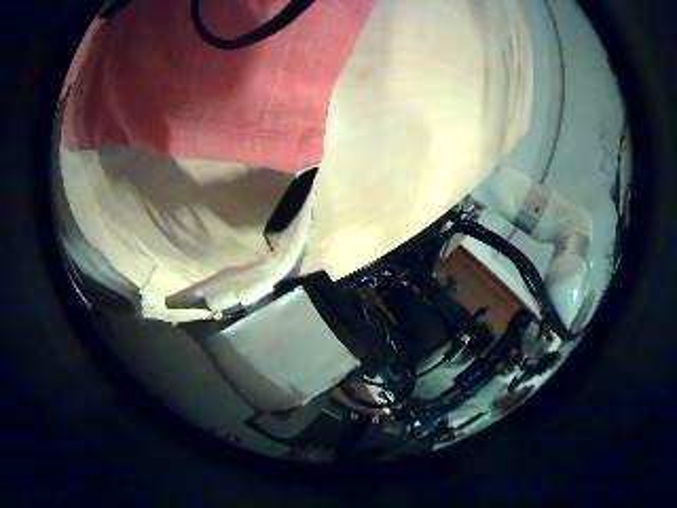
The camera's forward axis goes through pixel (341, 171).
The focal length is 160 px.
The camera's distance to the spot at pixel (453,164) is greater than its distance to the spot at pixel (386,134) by 5 centimeters.
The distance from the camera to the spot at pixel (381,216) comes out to 11 centimeters.
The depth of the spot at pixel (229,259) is 8 centimeters.
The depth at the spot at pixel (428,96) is 8 centimeters.
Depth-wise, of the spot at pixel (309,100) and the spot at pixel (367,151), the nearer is the spot at pixel (309,100).
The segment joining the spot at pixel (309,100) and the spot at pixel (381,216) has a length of 9 centimeters.
